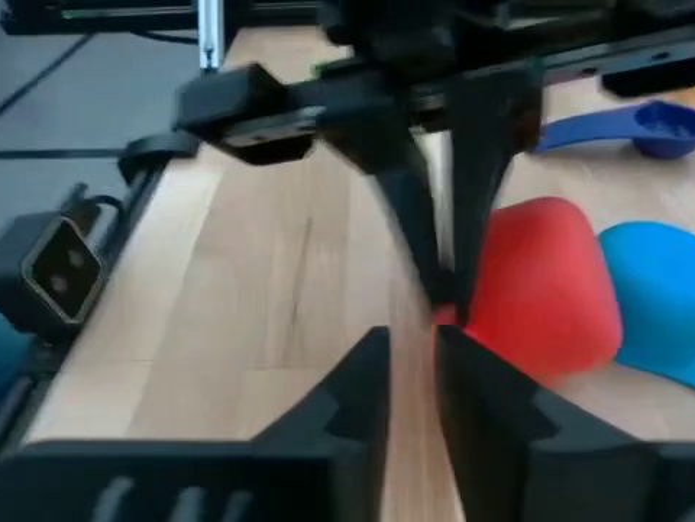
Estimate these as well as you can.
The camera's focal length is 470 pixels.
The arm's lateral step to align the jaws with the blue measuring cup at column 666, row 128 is 21 cm to the right.
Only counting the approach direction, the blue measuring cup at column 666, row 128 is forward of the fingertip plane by 25 cm.
